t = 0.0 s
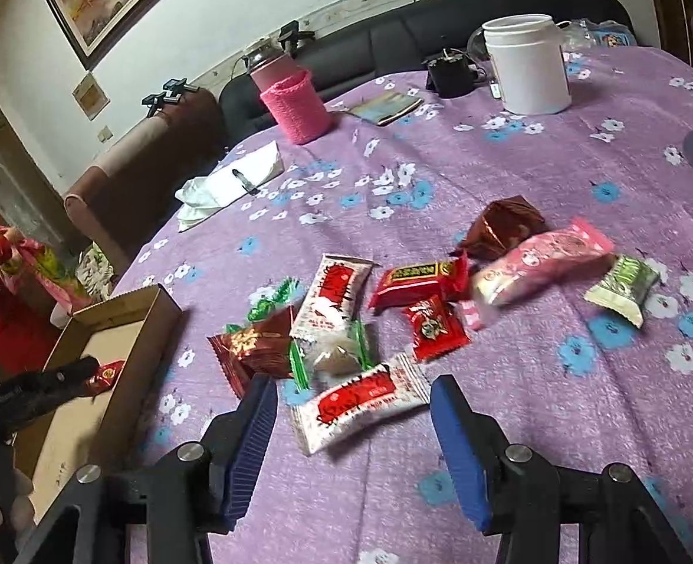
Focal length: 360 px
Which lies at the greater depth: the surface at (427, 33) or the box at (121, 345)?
the surface at (427, 33)

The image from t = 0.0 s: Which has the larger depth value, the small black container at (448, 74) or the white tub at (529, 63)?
the small black container

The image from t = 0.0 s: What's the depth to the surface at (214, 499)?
66 mm

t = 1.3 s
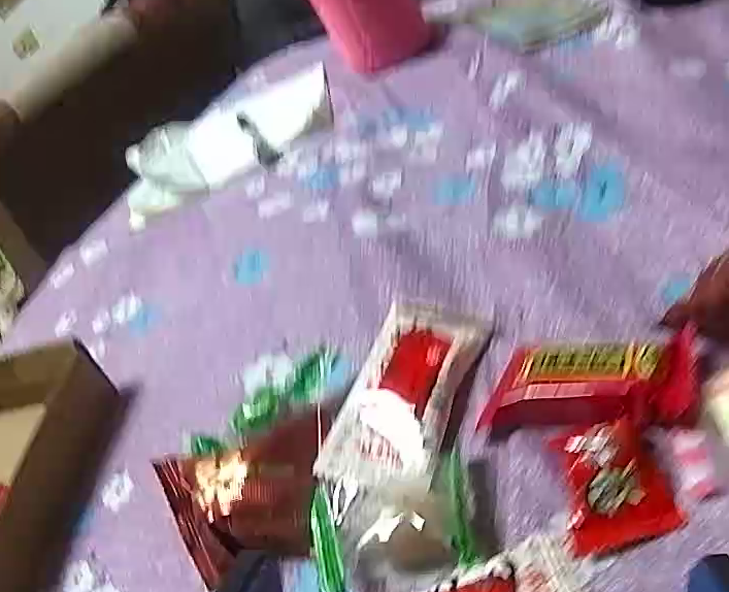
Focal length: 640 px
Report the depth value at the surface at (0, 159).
1211 mm

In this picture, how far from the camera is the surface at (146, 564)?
221 mm

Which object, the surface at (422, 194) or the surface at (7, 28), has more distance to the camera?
the surface at (7, 28)

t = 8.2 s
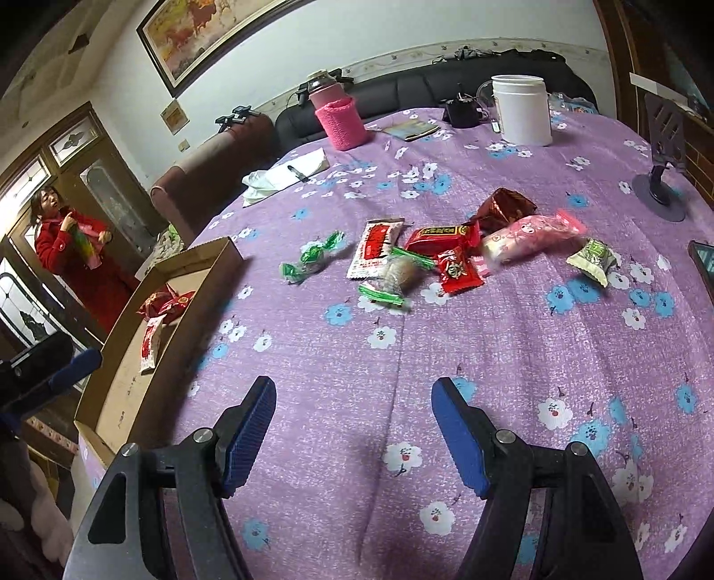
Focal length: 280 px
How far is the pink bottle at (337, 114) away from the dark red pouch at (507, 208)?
413 mm

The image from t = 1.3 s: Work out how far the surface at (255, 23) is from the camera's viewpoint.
1567 mm

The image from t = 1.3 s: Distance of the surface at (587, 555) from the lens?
146 mm

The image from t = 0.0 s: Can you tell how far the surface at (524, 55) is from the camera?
279 mm

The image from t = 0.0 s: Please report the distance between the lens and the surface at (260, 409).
99 mm

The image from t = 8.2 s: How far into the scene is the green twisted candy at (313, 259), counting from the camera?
253 mm

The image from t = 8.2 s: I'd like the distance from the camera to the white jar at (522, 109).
242 mm

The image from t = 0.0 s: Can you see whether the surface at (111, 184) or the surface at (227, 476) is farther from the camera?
the surface at (111, 184)

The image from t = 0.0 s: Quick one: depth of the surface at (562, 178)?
242 mm

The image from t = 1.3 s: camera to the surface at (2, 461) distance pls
324 mm

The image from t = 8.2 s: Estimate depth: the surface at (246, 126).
1385 mm

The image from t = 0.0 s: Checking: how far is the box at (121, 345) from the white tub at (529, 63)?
529 mm

